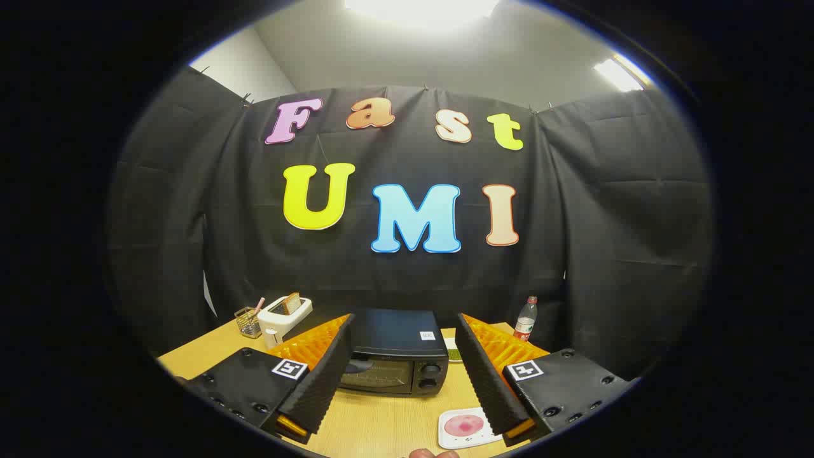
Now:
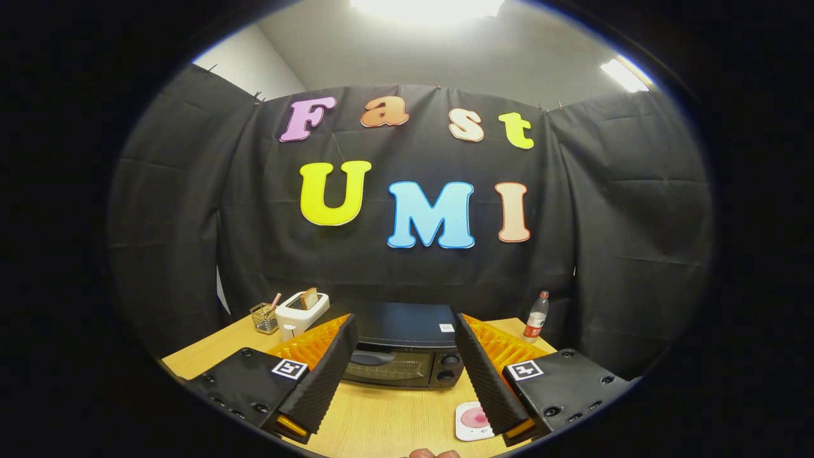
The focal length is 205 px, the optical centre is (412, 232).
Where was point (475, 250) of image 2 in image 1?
[462, 255]
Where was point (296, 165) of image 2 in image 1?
[280, 167]
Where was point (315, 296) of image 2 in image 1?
[297, 301]
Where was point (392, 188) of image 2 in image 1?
[376, 191]
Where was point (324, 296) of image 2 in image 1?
[307, 301]
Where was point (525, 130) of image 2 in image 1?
[514, 131]
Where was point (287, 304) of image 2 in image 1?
[269, 309]
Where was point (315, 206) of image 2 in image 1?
[298, 209]
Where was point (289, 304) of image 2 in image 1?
[271, 309]
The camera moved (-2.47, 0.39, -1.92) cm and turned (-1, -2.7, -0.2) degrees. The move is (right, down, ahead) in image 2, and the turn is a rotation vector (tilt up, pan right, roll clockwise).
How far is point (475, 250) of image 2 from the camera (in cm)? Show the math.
Match in image 1: (462, 255)
Lens distortion: small
With the camera's turn undone = (462, 255) rotated by (1, 2.7, 0.2) degrees = (472, 252)
Shift in x = 472 - 475 = -3 px, too small to triangulate
Estimated depth ≈ 81.3 cm
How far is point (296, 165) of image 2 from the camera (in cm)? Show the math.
Match in image 1: (280, 167)
Lens distortion: too large to triangulate
Estimated depth ≈ 76.7 cm
